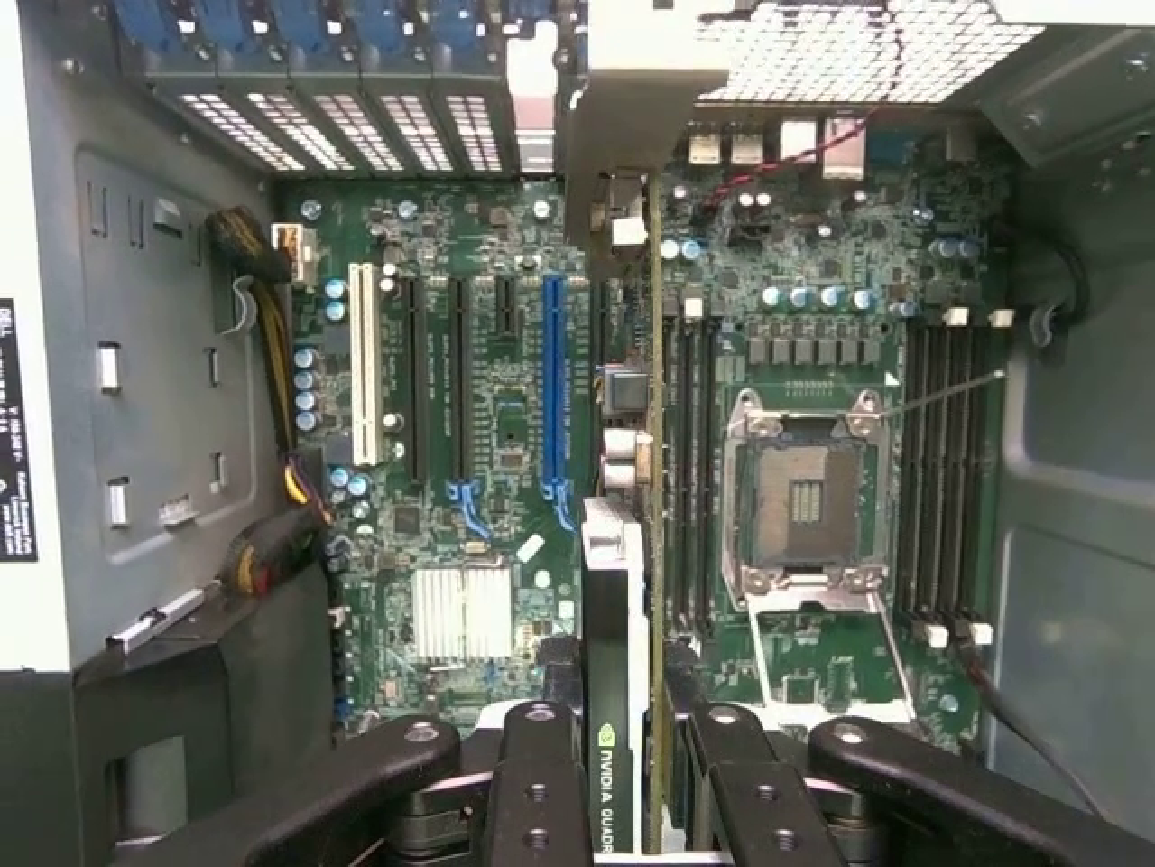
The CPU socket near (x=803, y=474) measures 77 mm across.
